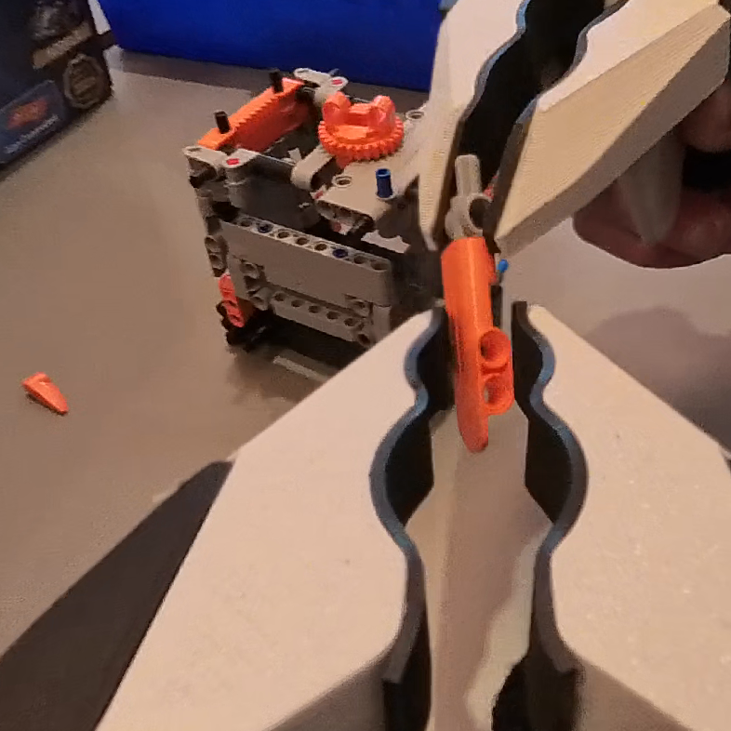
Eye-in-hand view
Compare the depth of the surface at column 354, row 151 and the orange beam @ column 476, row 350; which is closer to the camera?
orange beam @ column 476, row 350
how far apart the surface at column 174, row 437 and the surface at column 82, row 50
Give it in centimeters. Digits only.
28.1
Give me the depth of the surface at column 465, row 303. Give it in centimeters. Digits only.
13.3
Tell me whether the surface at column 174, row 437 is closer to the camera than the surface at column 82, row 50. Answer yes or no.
yes
